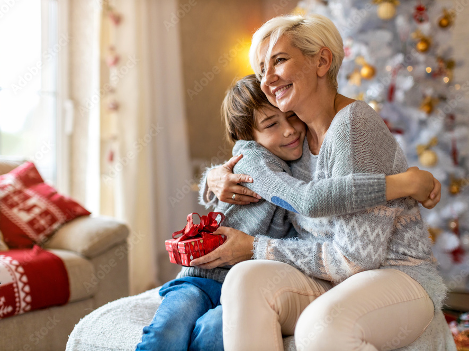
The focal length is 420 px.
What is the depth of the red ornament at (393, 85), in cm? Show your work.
Opposite edges: (397, 65), (389, 102)
Real size ≈ 22.6 cm
Apparent size = √((397 − 389)² + (102 − 65)²) = 38 px
Distance = focal length × real size / apparent size = 420 × 22.6 / 38 = 249.8 cm
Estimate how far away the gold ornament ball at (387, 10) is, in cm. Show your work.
Opposite edges: (377, 10), (396, 10)
Real size ≈ 11.4 cm
Apparent size = 396 − 377 = 19 px
Distance = focal length × real size / apparent size = 420 × 11.4 / 19 = 252.0 cm
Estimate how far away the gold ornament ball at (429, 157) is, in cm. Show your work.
Opposite edges: (418, 158), (437, 158)
Real size ≈ 11.3 cm
Apparent size = 437 − 418 = 19 px
Distance = focal length × real size / apparent size = 420 × 11.3 / 19 = 249.8 cm
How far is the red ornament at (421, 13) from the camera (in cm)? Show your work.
Opposite edges: (420, 3), (420, 23)
Real size ≈ 11.7 cm
Apparent size = 23 − 3 = 20 px
Distance = focal length × real size / apparent size = 420 × 11.7 / 20 = 245.7 cm
